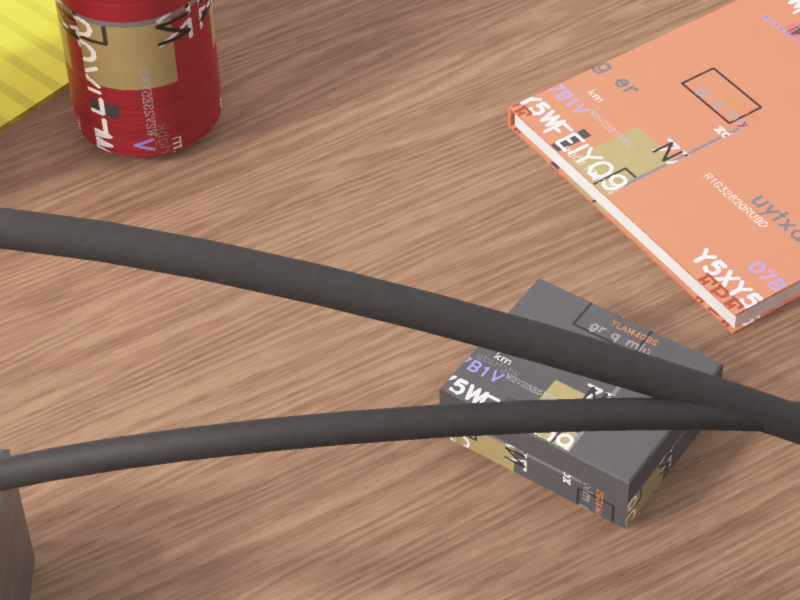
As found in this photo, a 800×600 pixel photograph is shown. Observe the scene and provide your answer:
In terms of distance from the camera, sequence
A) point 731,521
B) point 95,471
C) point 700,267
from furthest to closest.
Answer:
point 700,267 > point 731,521 > point 95,471

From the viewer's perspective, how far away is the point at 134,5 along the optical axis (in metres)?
0.883

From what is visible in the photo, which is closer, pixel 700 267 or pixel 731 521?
pixel 731 521

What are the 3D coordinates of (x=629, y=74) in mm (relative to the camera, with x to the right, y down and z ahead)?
(104, -102, 967)

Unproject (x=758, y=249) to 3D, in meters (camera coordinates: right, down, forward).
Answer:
(0.149, -0.021, 0.888)

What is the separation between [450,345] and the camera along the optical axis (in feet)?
2.853

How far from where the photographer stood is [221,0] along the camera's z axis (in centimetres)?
102.8

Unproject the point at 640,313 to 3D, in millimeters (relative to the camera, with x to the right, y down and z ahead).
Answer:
(99, 6, 880)

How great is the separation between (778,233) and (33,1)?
1.241 ft

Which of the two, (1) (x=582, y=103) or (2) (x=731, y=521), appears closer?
(2) (x=731, y=521)

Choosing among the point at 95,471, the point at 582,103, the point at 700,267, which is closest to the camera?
the point at 95,471

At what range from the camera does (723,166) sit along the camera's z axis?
0.923 meters

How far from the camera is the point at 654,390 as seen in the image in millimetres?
640

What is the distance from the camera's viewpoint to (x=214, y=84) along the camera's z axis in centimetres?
94.5

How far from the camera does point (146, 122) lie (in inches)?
36.57

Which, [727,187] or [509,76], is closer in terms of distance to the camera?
[727,187]

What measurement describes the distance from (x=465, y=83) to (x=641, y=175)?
0.107 meters

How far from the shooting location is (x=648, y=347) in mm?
829

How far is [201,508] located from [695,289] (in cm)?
22.7

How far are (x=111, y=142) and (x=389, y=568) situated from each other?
0.842 ft

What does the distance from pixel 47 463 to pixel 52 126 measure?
1.180 ft

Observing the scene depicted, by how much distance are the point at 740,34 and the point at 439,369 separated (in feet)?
0.791

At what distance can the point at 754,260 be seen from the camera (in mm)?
883
